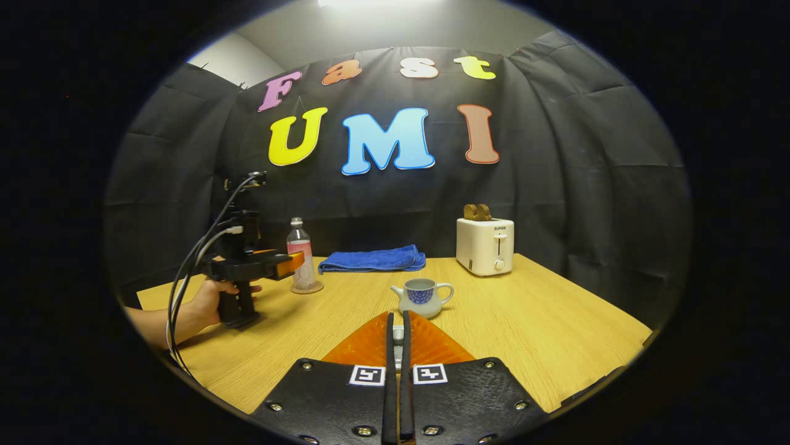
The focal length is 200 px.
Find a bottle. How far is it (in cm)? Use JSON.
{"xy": [297, 241], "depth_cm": 42.2}
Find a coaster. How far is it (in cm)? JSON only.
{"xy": [316, 288], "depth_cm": 44.9}
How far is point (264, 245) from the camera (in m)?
0.753
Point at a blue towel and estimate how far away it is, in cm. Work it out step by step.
Location: (402, 258)
Edge pixels: (323, 261), (425, 257)
Span in pixels = sqrt((425 - 323)^2 + (261 - 257)^2) = 102 px
True span ≈ 34.2 cm
Distance from the camera = focal length * true span / span in pixels = 200 * 34.2 / 102 = 67.1 cm
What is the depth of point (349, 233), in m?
0.738
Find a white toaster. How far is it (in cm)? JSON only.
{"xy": [484, 238], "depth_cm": 46.3}
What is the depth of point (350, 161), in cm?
70.3
